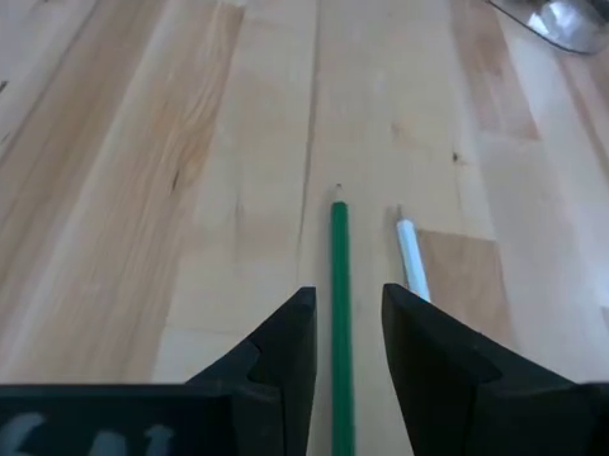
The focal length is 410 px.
Query: Is the green pencil at (339, 304) less than 0.068 meters away from where the picture was taken?
(a) No (b) Yes
Result: (a)
Query: Estimate the distance between the camera and the pale pencil at (410, 259).
(a) 0.080 meters (b) 0.709 meters (c) 0.166 meters (d) 0.343 meters
Result: (c)
Query: Tell me if the spot at (343, 27) is farther away than the spot at (170, 110).
(a) Yes (b) No
Result: (a)
Query: I wonder if the spot at (223, 267) is further away from the camera than the spot at (348, 117).
(a) Yes (b) No
Result: (b)
